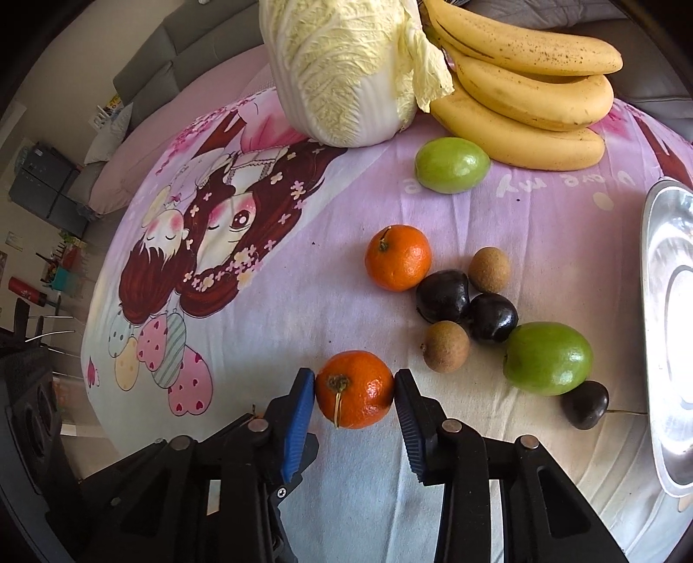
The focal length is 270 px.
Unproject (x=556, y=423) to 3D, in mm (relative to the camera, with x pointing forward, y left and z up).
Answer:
(103, -112, -64)

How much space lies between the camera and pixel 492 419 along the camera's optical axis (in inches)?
4.61

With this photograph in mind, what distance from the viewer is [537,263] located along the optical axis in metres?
0.130

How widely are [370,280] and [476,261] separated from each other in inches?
2.52

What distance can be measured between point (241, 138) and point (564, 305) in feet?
1.201

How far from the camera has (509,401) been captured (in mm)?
117

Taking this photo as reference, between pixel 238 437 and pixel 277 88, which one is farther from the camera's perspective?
pixel 277 88

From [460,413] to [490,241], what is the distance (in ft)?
0.337

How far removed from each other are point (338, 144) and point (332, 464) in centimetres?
23.4

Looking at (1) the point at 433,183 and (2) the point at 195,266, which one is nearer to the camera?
(1) the point at 433,183

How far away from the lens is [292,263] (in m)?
0.184

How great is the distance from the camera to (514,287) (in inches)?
5.22

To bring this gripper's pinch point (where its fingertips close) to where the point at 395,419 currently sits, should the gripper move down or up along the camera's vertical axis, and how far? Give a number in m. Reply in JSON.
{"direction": "down", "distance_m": 0.026}

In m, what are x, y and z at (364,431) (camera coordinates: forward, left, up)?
(0.137, -0.008, -0.071)

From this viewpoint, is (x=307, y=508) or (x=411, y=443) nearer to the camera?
(x=411, y=443)

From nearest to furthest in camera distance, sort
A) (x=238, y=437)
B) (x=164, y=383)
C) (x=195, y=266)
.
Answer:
(x=238, y=437), (x=164, y=383), (x=195, y=266)

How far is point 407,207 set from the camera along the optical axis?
0.166 metres

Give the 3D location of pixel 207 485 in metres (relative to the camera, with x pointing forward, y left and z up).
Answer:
(0.062, 0.047, -0.058)

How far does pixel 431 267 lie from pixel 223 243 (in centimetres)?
18.0

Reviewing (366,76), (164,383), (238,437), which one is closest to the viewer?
(238,437)

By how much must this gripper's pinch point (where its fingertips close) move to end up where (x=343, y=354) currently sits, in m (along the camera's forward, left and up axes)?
(-0.008, 0.005, 0.014)

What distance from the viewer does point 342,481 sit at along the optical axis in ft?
0.430

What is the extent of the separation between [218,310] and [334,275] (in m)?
0.103

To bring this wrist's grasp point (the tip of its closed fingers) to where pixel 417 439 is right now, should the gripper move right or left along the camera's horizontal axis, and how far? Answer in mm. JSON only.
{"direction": "right", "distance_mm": 20}

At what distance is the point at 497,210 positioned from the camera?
0.147 metres

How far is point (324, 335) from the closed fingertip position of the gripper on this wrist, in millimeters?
41

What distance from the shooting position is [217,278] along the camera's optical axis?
20.8 cm
